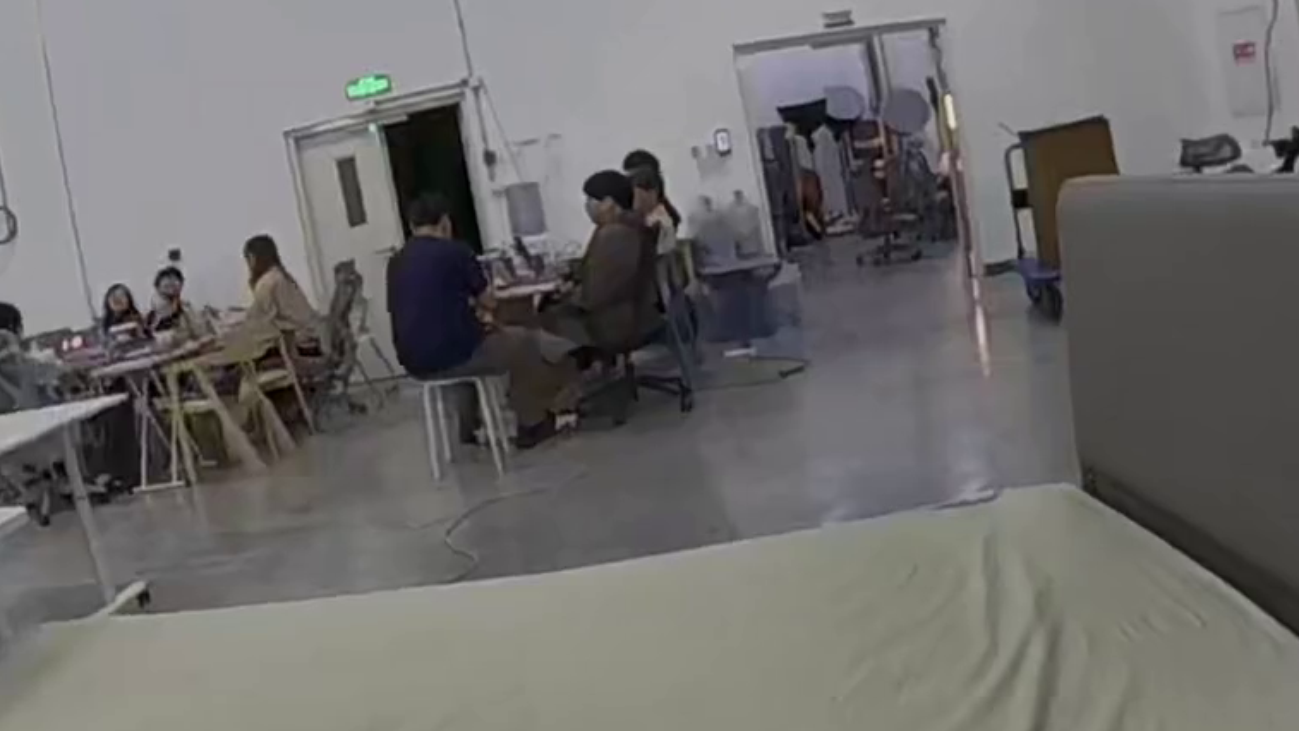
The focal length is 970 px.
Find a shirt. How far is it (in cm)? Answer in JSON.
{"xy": [429, 278], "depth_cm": 421.5}
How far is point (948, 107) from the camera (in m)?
6.893
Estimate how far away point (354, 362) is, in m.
6.667
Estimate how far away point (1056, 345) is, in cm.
467.1
